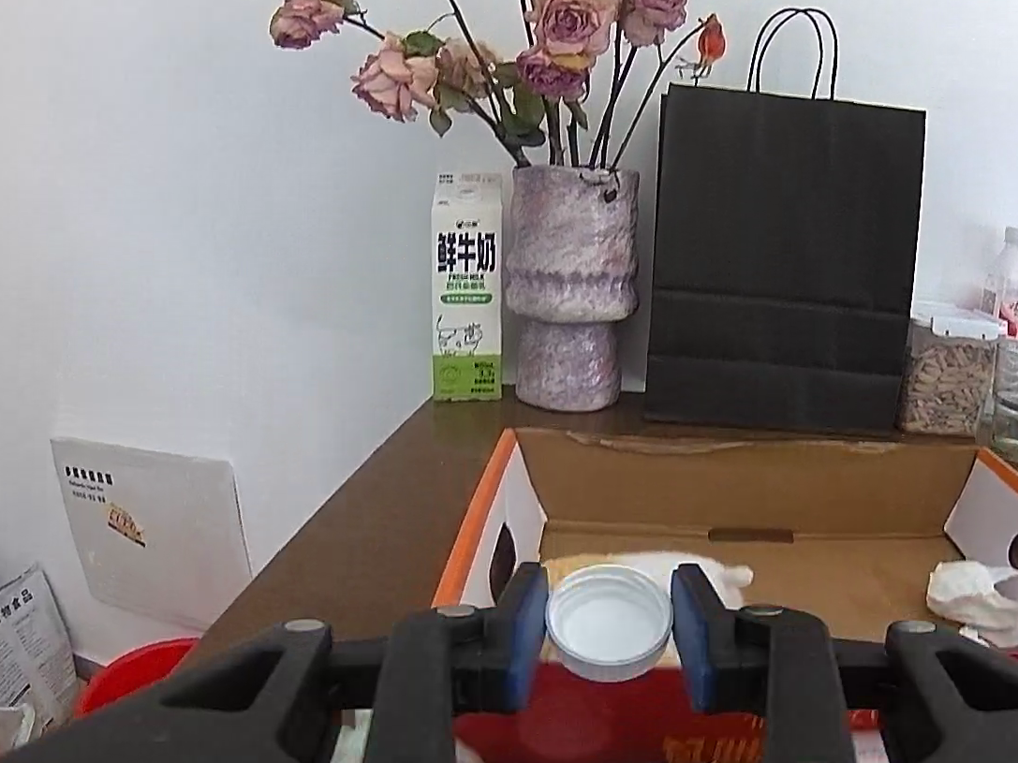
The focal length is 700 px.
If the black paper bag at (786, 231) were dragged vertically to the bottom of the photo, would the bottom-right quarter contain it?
yes

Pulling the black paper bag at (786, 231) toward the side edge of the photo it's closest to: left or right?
right

